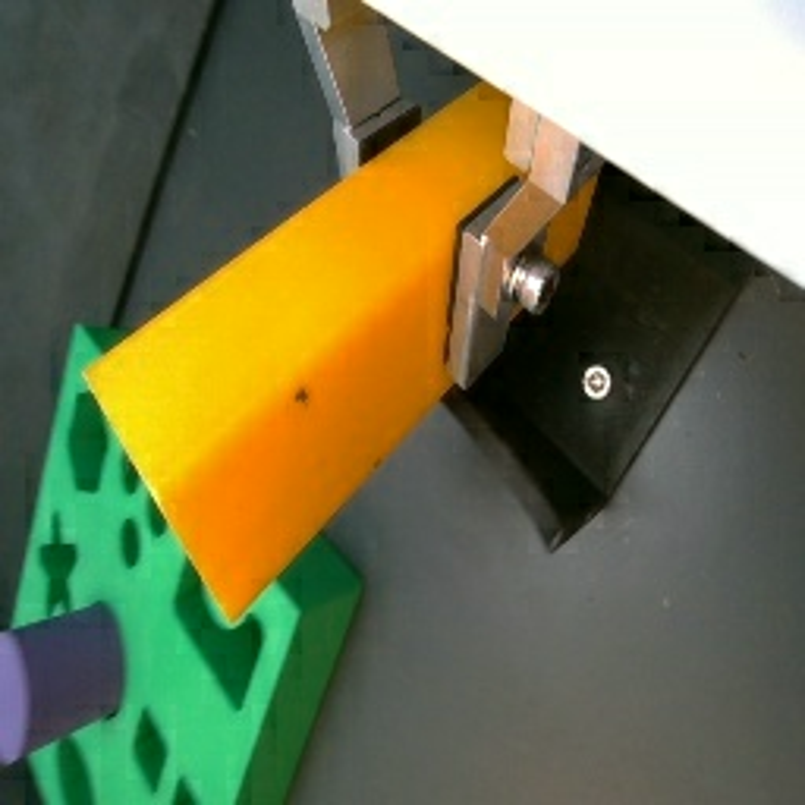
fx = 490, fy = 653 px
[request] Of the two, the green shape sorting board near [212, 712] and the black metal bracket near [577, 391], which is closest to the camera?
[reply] The nearer one is the black metal bracket.
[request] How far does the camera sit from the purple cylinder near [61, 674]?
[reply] Maybe 257 mm.
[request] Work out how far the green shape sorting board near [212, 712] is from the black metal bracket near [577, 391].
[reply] The distance is about 207 mm.
